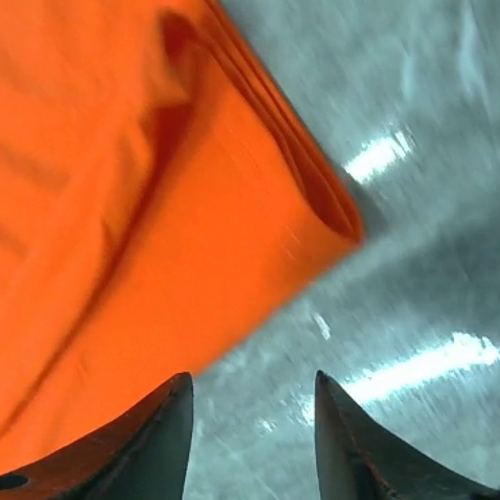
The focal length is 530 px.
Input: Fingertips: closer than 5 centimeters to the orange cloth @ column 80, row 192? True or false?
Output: false
